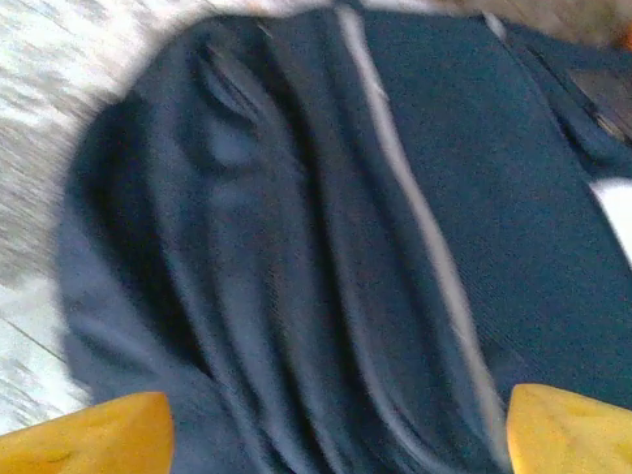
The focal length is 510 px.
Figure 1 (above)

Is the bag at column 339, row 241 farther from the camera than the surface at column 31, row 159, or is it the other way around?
The surface at column 31, row 159
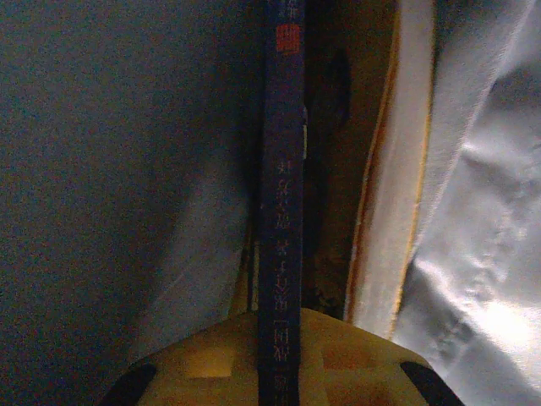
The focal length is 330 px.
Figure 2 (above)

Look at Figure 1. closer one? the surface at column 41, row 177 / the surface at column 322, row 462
The surface at column 322, row 462
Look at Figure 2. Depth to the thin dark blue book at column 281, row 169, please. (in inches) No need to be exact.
3 inches
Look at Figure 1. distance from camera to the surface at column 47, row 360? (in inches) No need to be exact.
9 inches
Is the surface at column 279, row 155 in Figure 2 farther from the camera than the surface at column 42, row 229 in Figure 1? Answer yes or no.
No
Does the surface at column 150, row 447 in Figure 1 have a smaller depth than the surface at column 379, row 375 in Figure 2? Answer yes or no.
No
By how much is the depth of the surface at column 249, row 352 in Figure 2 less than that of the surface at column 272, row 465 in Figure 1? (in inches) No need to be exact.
4 inches
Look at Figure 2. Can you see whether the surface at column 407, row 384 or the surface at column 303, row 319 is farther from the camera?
The surface at column 303, row 319
